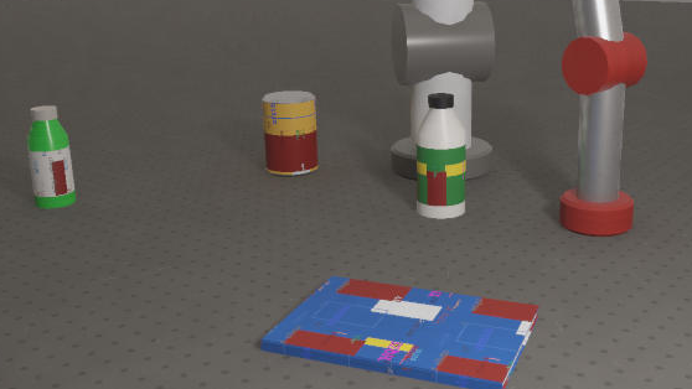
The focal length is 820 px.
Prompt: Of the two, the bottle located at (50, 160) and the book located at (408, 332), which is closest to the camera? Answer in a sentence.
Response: Between the bottle located at (50, 160) and the book located at (408, 332), the one more in the foreground is the book.

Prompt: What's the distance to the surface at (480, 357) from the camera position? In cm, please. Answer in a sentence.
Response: The surface at (480, 357) lies at roughly 62.6 centimeters from the camera.

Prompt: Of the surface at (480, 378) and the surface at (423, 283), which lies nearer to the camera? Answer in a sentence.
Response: Depth-wise, of the surface at (480, 378) and the surface at (423, 283), the nearer is the surface at (480, 378).

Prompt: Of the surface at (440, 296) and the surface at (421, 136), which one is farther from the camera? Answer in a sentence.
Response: Of the surface at (421, 136) and the surface at (440, 296), the more distant from the viewpoint is the surface at (421, 136).

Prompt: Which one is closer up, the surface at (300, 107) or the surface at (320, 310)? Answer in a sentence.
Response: In this photo, of the surface at (300, 107) and the surface at (320, 310), the one closer to the camera is the surface at (320, 310).

